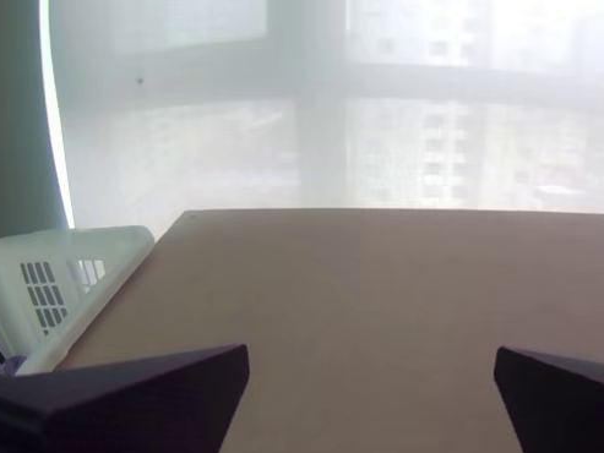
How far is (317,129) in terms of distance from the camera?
0.707 metres

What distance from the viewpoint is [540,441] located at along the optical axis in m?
0.073

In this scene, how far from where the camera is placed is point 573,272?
0.383m

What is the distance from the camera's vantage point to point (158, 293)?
0.415 meters

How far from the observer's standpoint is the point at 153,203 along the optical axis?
2.677 feet

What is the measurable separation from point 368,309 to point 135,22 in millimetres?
668

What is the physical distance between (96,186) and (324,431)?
0.766 meters

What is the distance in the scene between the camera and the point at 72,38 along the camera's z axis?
27.87 inches

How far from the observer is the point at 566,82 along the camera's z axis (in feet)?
1.914

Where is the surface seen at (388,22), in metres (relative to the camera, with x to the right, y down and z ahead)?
(0.129, -0.331, 0.616)

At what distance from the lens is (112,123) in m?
0.763

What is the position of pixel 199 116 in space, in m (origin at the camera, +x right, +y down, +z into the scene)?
(-0.189, -0.197, 0.732)

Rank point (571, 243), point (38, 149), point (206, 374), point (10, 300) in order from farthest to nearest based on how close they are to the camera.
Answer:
point (38, 149)
point (10, 300)
point (571, 243)
point (206, 374)

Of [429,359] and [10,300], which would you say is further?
[10,300]

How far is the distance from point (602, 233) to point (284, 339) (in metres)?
0.441

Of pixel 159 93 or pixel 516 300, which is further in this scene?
pixel 159 93

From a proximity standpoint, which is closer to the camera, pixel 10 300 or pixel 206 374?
pixel 206 374

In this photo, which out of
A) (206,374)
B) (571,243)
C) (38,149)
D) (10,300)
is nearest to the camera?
(206,374)

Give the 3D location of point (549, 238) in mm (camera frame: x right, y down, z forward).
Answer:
(306, 12, 462)

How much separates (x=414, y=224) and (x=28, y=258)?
0.588 meters

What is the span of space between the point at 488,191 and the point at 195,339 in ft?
1.848

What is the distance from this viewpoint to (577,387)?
62 mm

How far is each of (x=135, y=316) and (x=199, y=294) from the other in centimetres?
6.8
